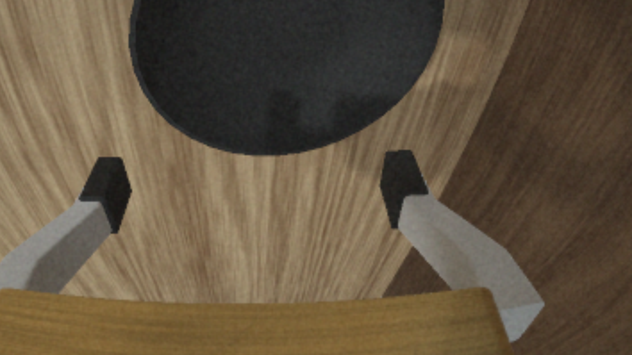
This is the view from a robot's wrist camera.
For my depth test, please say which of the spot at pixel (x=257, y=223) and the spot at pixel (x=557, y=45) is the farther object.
the spot at pixel (x=557, y=45)
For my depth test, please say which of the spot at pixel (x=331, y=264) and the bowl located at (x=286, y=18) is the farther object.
the spot at pixel (x=331, y=264)
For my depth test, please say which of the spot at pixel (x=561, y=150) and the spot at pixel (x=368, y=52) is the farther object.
the spot at pixel (x=561, y=150)
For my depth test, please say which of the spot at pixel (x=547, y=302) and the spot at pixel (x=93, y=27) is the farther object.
the spot at pixel (x=547, y=302)
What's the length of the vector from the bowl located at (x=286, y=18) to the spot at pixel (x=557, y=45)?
0.575m
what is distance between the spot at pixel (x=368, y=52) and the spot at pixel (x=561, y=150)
0.548m
